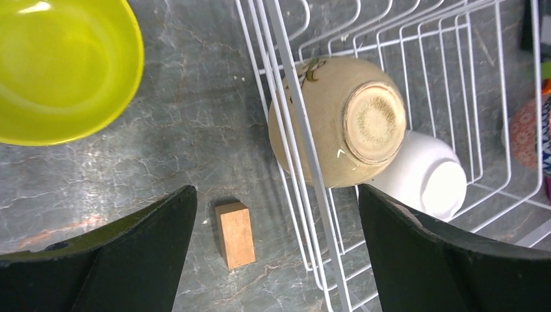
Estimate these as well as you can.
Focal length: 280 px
Q: distance camera the point at (x=141, y=201)
In mm, please. A rough figure will do.
A: Around 229 millimeters
Q: In this picture, how far from the camera is the point at (x=245, y=185)? In mm, please. A rough figure will do.
A: Around 263 millimeters
Q: Estimate the camera's range to the point at (x=236, y=164). In mm, please. A rough figure will do.
A: Around 257 millimeters
Q: How far apart, point to point, are the point at (x=236, y=164) and the point at (x=249, y=69)? In mm, please. A rough figure will do.
A: Around 86 millimeters
Q: What depth does the camera see the point at (x=352, y=278) at? In mm, please. A rough figure will do.
A: Around 325 millimeters
